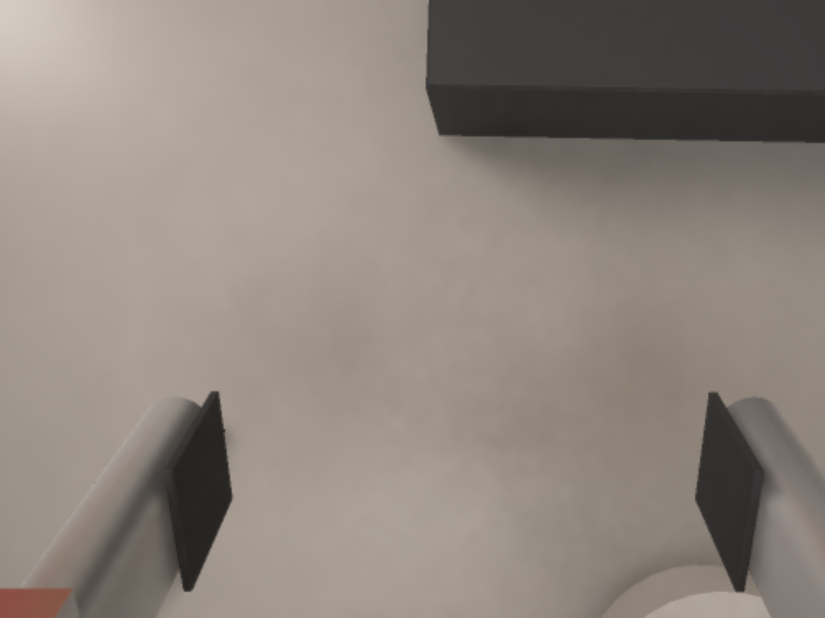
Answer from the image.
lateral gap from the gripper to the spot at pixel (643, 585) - Right 5cm
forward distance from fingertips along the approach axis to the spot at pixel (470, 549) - 6cm
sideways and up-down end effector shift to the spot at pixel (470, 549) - Right 0cm and down 8cm
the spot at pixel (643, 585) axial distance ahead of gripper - 5cm
